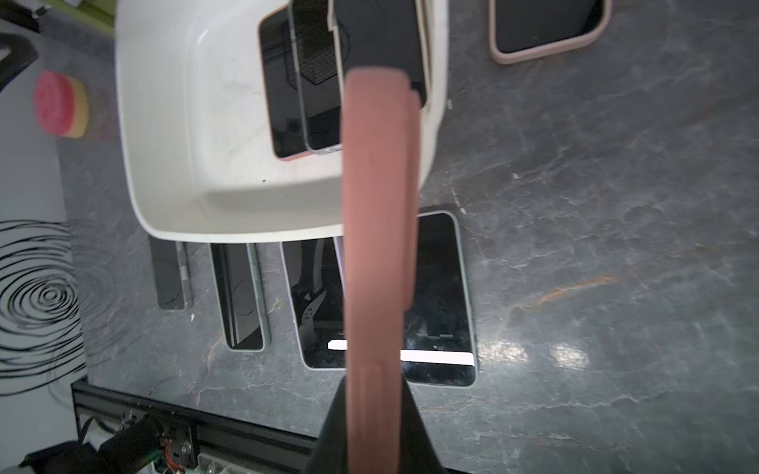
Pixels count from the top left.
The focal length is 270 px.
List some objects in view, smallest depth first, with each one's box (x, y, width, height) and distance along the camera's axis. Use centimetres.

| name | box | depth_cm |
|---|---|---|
| smartphone | [489, 0, 121, 64] | 20.5 |
| smartphone | [329, 0, 100, 108] | 22.4 |
| smartphone | [282, 211, 195, 175] | 24.6 |
| smartphone | [289, 0, 52, 154] | 26.5 |
| smartphone | [259, 8, 49, 152] | 29.1 |
| smartphone | [210, 244, 60, 107] | 34.2 |
| white plastic bin | [116, 0, 333, 243] | 36.1 |
| smartphone | [149, 236, 43, 74] | 39.7 |

